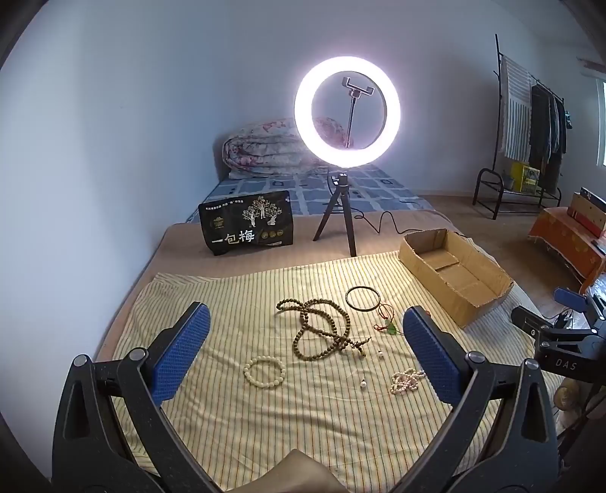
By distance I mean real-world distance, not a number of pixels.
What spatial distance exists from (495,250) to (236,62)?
2205 mm

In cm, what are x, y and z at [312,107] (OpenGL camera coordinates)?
(1.8, 26.4, -41.7)

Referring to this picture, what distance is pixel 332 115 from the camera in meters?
1.608

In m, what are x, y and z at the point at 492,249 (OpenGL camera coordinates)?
(1.206, -0.063, -1.130)

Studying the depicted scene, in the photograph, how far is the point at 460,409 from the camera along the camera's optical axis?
0.134 ft

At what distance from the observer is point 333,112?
1594 mm

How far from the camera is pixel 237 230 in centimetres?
56.7

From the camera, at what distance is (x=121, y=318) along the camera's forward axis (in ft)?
1.193

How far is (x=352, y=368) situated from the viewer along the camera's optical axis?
309mm

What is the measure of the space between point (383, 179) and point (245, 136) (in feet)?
2.663

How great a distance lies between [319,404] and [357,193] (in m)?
0.906

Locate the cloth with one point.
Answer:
(235, 436)

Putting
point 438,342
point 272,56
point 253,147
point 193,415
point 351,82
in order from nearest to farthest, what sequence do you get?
point 438,342 < point 193,415 < point 351,82 < point 253,147 < point 272,56

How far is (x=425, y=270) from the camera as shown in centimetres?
43.0

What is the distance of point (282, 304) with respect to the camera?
17.20 inches

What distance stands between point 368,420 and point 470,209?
2.078 metres

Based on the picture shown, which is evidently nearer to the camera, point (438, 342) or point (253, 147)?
point (438, 342)
